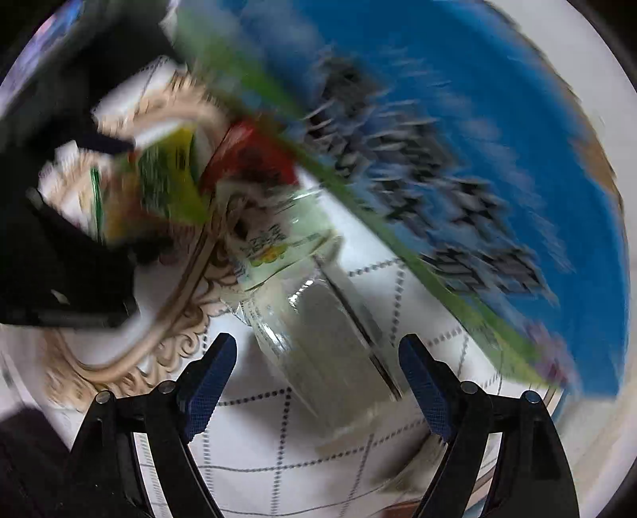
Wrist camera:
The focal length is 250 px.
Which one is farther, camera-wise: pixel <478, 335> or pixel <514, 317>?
Pixel <478, 335>
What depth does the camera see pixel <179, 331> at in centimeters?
11.5cm
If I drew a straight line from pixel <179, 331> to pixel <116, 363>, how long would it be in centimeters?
5.8cm
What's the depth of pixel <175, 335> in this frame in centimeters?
11.5cm
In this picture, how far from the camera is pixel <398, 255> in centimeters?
12.9cm
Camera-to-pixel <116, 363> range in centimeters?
10.8cm
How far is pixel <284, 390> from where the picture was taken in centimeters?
11.6cm
